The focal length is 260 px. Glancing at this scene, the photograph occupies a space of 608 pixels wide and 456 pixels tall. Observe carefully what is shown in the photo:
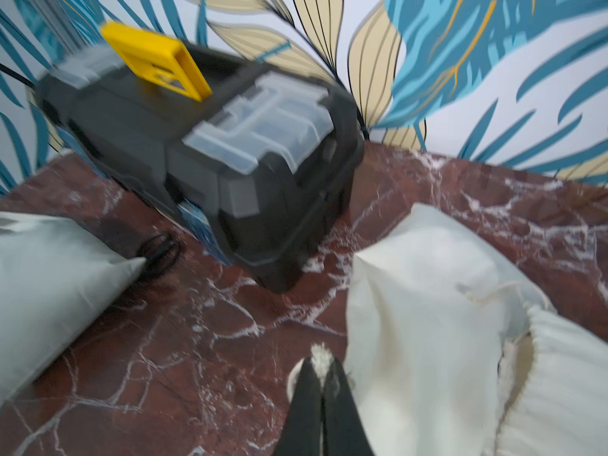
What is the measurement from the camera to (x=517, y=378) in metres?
0.19

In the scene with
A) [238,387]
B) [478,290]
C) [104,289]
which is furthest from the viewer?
[104,289]

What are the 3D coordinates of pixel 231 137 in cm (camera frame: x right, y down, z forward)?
(-6.5, -7.7, 23.7)

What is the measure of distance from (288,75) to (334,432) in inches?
12.07

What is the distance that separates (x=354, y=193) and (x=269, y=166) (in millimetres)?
240

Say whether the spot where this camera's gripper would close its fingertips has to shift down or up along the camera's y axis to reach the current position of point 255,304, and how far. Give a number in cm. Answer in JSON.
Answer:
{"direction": "down", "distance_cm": 4.4}

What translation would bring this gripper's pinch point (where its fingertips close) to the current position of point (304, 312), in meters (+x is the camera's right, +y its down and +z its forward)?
(-0.005, 0.051, 0.234)

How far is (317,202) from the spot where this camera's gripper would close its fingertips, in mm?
200

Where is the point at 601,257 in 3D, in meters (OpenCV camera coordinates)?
(0.400, 0.037, 0.318)

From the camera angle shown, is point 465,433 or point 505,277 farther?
point 505,277

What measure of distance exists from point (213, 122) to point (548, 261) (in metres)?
0.44

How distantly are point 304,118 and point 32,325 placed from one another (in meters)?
0.36

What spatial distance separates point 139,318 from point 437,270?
0.37 metres

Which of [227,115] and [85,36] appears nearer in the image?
[227,115]

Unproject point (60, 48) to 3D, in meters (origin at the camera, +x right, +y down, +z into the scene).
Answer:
(-0.537, -0.372, 0.598)

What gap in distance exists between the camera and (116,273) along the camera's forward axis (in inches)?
13.04

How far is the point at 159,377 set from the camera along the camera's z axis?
1.024 ft

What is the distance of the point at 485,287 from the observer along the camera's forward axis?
0.24 metres

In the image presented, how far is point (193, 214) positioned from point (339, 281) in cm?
19.7

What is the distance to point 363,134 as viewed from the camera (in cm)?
50.2

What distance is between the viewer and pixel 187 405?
0.959 feet

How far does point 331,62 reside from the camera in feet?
1.40

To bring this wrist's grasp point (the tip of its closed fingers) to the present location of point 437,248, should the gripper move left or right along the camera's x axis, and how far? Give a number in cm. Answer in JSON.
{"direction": "right", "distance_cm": 13.9}

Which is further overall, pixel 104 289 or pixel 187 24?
pixel 187 24

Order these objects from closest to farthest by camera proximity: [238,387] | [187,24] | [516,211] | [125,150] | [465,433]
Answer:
[465,433] → [125,150] → [238,387] → [516,211] → [187,24]

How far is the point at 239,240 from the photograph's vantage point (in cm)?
23.8

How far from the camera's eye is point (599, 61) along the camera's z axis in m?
0.30
